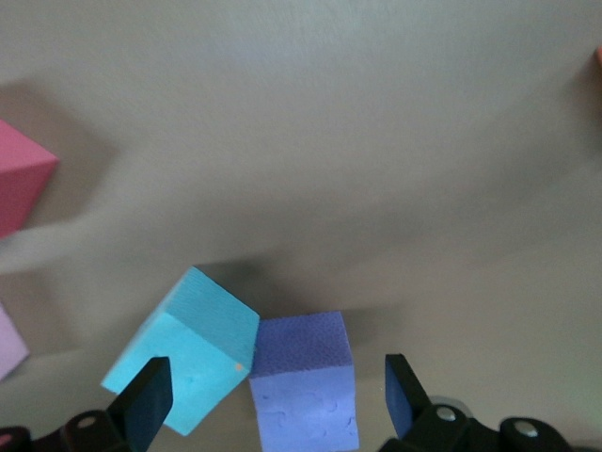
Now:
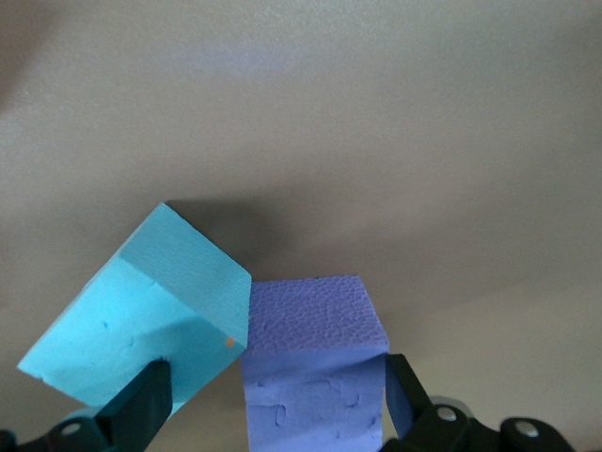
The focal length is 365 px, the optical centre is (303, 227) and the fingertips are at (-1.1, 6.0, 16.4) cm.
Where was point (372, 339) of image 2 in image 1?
[341, 362]
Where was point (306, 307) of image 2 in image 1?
[297, 339]
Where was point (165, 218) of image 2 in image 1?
[194, 279]
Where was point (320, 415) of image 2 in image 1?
[310, 418]
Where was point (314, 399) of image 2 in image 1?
[305, 407]
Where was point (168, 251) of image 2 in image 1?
[196, 303]
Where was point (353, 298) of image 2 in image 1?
[333, 330]
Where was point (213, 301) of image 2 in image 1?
[228, 338]
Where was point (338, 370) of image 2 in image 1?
[319, 385]
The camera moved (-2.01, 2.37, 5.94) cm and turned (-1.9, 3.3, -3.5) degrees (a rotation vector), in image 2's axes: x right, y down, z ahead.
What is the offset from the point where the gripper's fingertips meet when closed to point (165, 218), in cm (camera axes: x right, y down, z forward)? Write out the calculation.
Match in image 1: (194, 279)
Lens distortion: small
Corrected for the turn = (194, 279) rotated by (1.9, -3.3, 3.5) degrees = (168, 260)
Parallax in y = 260 - 218 = 42 px
Pixels from centre = 260 - 227 = 33 px
Depth = (focal length * move down - pixels from centre * move ahead) / parallax = (365 * 2.37 - 33 * 5.94) / 42 = (865.05 - 196.02) / 42 = 669.03 / 42 = 15.9 cm
Right of the camera = (x - centre x) * depth / focal length = (165 - 303) * 15.9 / 365 = -6.0 cm
Down from the camera = (y - centre y) * depth / focal length = (218 - 227) * 15.9 / 365 = -0.4 cm
Offset = (right, down, depth) - fingertips = (-6.0, -0.4, 15.9) - (-1.1, 6.0, 16.4) = (-4.9, -6.4, -0.5) cm
Is that point where the fingertips would close? no
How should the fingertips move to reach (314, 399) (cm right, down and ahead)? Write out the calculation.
Match in image 1: (305, 407)
Lens distortion: small
Corrected for the turn = (305, 407) rotated by (1.9, -3.3, 3.5) degrees = (274, 392)
Parallax in x = 274 - 314 = -40 px
Pixels from centre = 274 - 303 = -29 px
Depth = (focal length * move right - pixels from centre * move ahead) / parallax = (365 * (-2.01) - (-29) * 5.94) / (-40) = (-733.65 - (-172.26)) / (-40) = -561.39 / (-40) = 14.0 cm
Right of the camera = (x - centre x) * depth / focal length = (314 - 303) * 14.0 / 365 = 0.4 cm
Down from the camera = (y - centre y) * depth / focal length = (399 - 227) * 14.0 / 365 = 6.6 cm
Offset = (right, down, depth) - fingertips = (0.4, 6.6, 14.0) - (-1.1, 6.0, 16.4) = (1.5, 0.6, -2.4) cm
Is that point where the fingertips would close? yes
